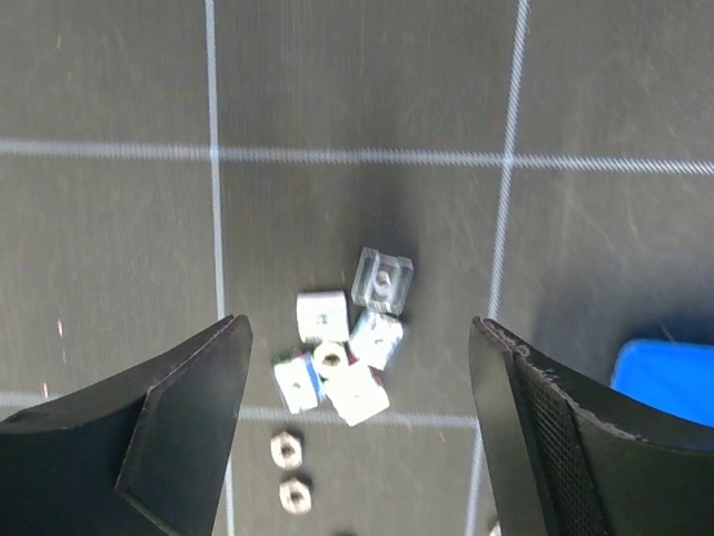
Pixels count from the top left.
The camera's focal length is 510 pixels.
Point x=333, y=513 vs point x=517, y=114, which is nearer the lens?
1. point x=333, y=513
2. point x=517, y=114
2
Depth reading at point x=212, y=109?
1. 35.0 centimetres
2. 18.5 centimetres
2
Relative to the camera, is point x=573, y=394 farther off than point x=389, y=483?
1. Yes
2. No
2
What depth does the camera see point x=404, y=397 at?
1. 33.6 centimetres
2. 20.9 centimetres
2
Straight-line distance, point x=333, y=513 to point x=517, y=114?
1. 88.6 centimetres
2. 8.4 centimetres
3. 40.4 centimetres
4. 18.4 centimetres
4
From where this photo was taken, how far away is point x=318, y=455?
1. 21.8 centimetres
2. 5.6 centimetres
3. 11.0 centimetres
1
Distance from point x=573, y=394 to point x=389, y=483?
1. 10.5 centimetres
2. 15.2 centimetres
3. 7.3 centimetres
4. 21.9 centimetres
2
